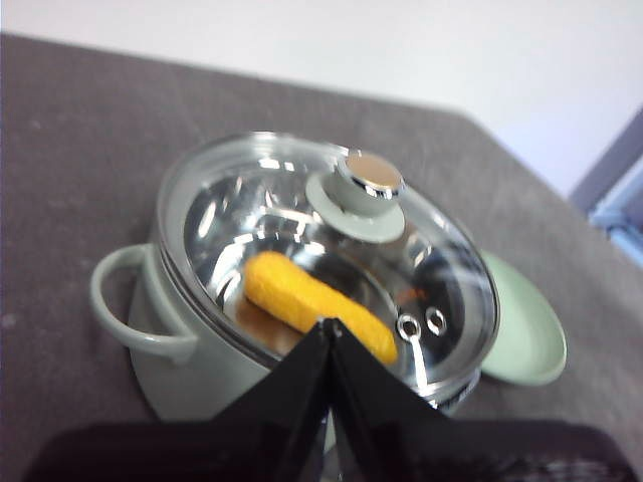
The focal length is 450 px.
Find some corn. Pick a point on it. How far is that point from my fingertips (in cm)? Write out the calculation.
Where the fingertips would meet: at (328, 333), depth ≈ 13.3 cm
Corn: at (310, 304), depth ≈ 33.9 cm
Ahead = object depth − fingertip depth = 33.9 − 13.3 = 20.6 cm
Right of the fingertips ≈ -1.3 cm
Down from the fingertips ≈ 2.0 cm
Total distance = √(ahead² + right² + down²) = √(20.6² + (-1.3)² + 2.0²) = 20.7 cm
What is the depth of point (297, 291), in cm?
34.3
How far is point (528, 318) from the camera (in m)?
0.554
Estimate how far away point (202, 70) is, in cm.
73.1
